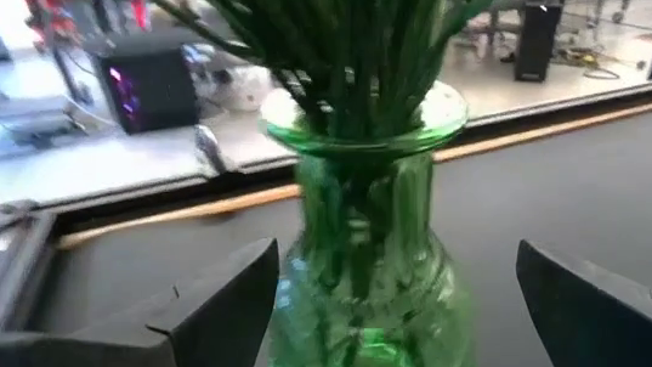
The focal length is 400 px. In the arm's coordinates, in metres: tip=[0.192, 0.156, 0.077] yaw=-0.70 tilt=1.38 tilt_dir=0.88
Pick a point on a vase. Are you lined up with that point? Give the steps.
Vase: pixel (370, 328)
Going straight down, the gripper lands at: (402, 293)
Offset right in the image ≈ -0.009 m
Offset up in the image ≈ -0.002 m
Image right, in the arm's axes = (cos(yaw), sin(yaw)) = (cos(-0.70), sin(-0.70)) = (0.765, -0.644)
Image up, in the arm's axes = (-sin(yaw), cos(yaw)) = (0.644, 0.765)
Move = offset right × image right + offset up × image up = -0.009 × (0.765, -0.644) + (-0.002) × (0.644, 0.765) = (-0.008, 0.004) m
Target = tip + move = (0.192, 0.156) + (-0.008, 0.004) = (0.184, 0.160) m
Distance to move = √((-0.008)² + 0.004²) = 0.009 m
Lined up (within 0.02 m)? 0.009 < 0.02, so yes
